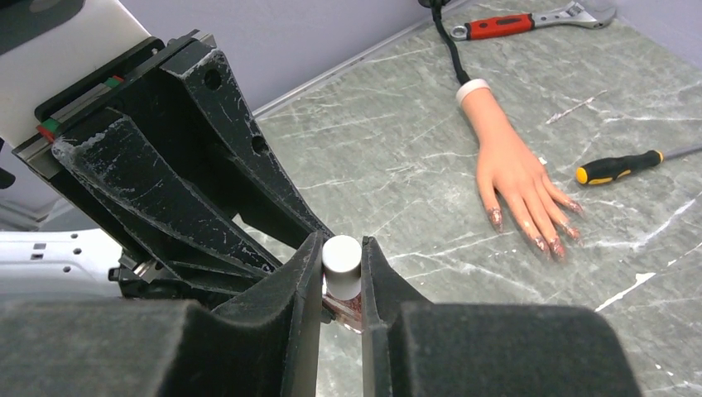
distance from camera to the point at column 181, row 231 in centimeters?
13.1 cm
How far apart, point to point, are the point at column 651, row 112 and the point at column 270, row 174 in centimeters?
56.4 cm
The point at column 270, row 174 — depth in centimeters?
15.6 cm
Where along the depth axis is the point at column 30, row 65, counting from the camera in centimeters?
10.7 cm
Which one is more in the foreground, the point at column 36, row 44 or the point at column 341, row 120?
the point at column 36, row 44
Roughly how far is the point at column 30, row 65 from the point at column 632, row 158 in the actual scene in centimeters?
55.4 cm
